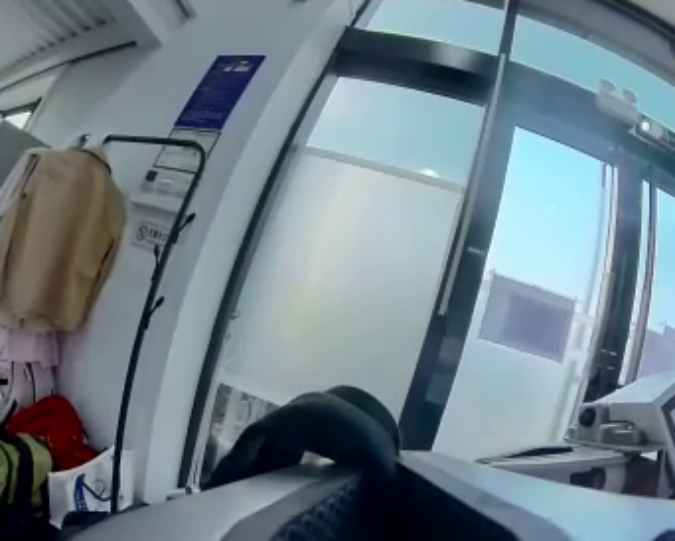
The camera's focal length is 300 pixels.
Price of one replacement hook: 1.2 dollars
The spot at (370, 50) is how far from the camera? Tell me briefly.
Somewhere near 153.0 centimetres.

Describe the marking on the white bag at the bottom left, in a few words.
A blue printed design

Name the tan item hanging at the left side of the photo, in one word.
Jacket

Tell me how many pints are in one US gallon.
There are 8 pints in one US gallon.

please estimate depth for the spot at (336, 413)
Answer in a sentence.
It's about 9.4 centimetres away.

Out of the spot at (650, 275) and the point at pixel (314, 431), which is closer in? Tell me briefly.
The point at pixel (314, 431).

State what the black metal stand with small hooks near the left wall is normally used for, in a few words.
Hanging up clothes

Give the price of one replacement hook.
One replacement hook costs 1.2 dollars.

